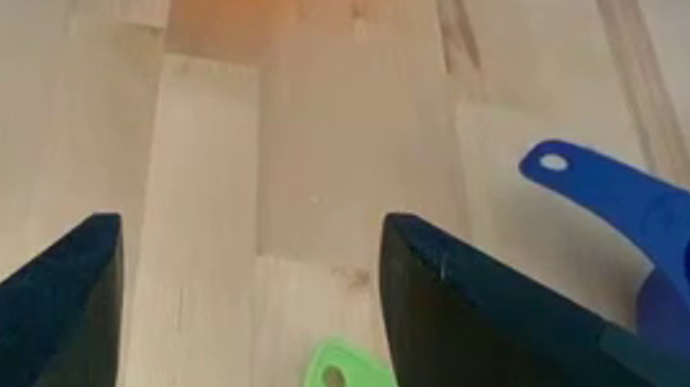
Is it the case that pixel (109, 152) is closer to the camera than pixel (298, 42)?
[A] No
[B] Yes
[B] Yes
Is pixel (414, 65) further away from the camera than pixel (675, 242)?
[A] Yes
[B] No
[A] Yes
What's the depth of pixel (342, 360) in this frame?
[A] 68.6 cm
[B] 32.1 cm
[B] 32.1 cm
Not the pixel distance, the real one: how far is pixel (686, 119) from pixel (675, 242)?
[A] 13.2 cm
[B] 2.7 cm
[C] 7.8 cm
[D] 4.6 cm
[A] 13.2 cm
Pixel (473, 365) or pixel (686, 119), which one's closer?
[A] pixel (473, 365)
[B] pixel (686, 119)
[A] pixel (473, 365)
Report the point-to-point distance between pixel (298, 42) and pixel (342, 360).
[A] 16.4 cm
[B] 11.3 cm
[A] 16.4 cm
